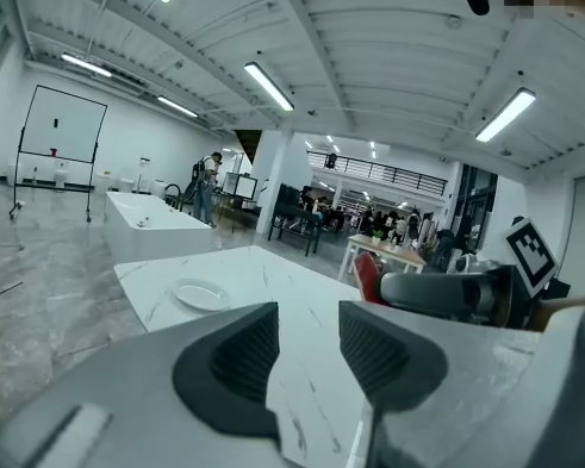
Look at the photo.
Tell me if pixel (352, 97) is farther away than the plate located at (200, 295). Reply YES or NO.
YES

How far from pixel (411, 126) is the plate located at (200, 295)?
about 3.86 m

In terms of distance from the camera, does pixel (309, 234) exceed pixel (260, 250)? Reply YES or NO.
YES

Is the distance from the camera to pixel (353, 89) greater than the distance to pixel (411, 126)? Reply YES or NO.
NO

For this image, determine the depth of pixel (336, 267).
about 3.49 m

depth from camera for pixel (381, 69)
about 1.51 m

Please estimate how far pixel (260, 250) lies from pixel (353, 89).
about 2.76 m

